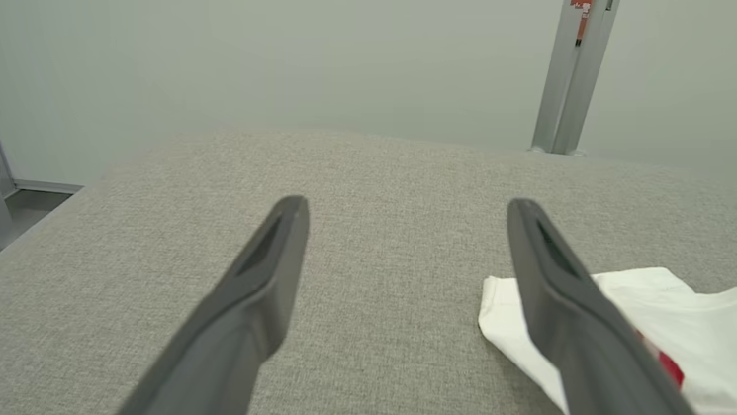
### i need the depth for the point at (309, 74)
roughly 76.8 cm

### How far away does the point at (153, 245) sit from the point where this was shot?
roughly 32.6 cm

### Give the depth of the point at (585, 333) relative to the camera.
roughly 7.3 cm

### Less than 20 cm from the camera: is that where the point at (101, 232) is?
nope

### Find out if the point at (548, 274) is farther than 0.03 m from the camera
yep

